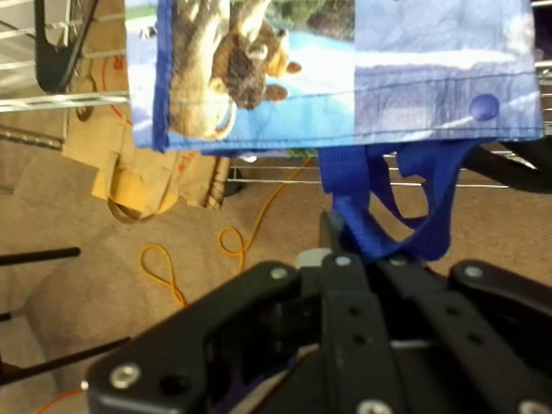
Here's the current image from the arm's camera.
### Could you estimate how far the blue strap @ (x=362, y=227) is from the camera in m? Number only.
0.15

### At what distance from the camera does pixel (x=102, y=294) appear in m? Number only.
1.63

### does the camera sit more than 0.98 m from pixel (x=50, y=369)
yes

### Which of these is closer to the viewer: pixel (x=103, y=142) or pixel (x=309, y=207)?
pixel (x=103, y=142)

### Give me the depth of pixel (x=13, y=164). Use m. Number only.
1.84

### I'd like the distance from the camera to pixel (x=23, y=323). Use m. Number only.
1.79

